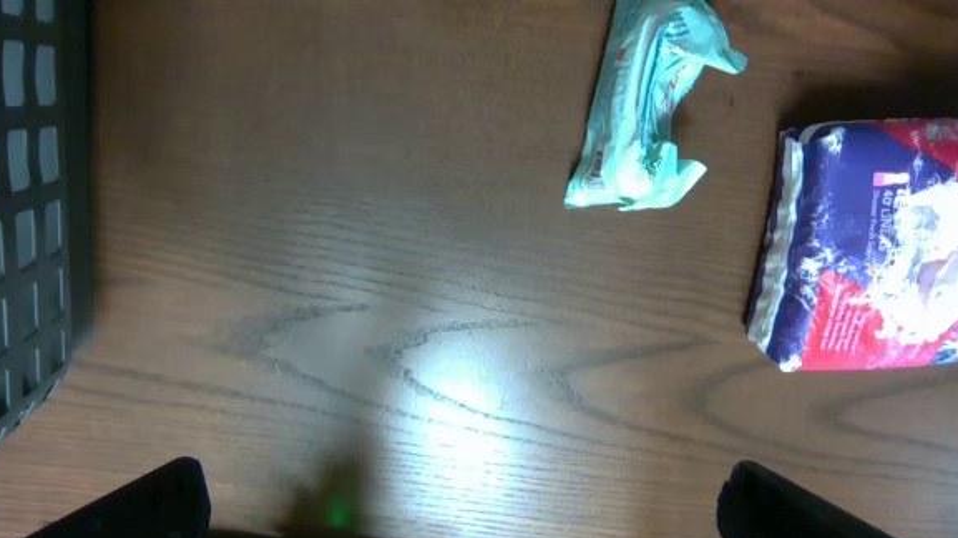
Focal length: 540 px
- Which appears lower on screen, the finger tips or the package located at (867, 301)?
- the finger tips
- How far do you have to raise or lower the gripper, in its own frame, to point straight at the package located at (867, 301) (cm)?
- down by 5.4cm
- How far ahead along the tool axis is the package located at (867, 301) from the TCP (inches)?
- around 7.3in
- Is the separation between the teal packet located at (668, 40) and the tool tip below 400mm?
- yes
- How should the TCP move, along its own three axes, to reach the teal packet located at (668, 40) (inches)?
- right by 3.8in, up by 2.8in, forward by 8.0in
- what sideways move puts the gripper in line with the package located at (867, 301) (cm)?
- right by 21.8cm
